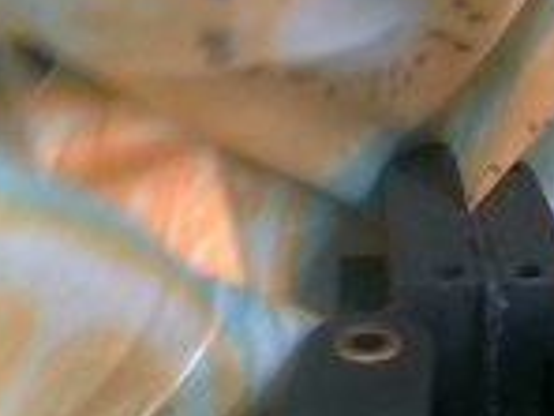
Question: What's the range from the camera to pixel [454, 350]?
Answer: It's 8 centimetres away.

Question: Guess how far pixel [428, 294] is from the lens.
Answer: 8 centimetres from the camera.

Question: distance camera pixel [462, 297]
Answer: It's 8 centimetres away.

Question: Please report the distance between the lens and pixel [525, 267].
Answer: 8 centimetres from the camera.

